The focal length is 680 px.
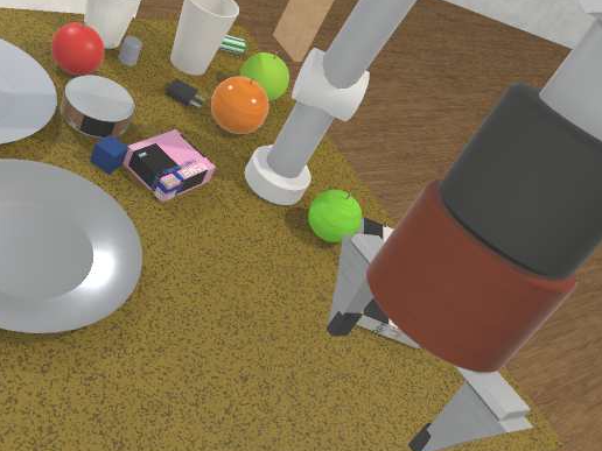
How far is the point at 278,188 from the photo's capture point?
840mm

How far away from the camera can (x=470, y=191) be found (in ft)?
1.000

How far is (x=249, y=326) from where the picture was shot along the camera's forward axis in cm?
70.2

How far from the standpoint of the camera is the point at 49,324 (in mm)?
577

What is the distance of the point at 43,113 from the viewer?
759 millimetres

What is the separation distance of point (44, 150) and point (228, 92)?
254 millimetres

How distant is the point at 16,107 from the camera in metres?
0.762

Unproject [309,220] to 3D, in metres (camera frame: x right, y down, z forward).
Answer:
(0.010, -0.006, 0.840)

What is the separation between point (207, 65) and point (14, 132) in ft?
1.139

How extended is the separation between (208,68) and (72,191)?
388 mm

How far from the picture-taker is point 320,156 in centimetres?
98.5

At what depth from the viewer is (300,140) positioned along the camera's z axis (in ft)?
2.668

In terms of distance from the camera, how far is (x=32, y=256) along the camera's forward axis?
0.632m

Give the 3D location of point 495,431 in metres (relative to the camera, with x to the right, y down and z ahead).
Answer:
(0.088, 0.094, 0.315)

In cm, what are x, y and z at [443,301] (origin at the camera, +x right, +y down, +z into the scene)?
(6.4, 3.4, 31.0)

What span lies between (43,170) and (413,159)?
231.0cm
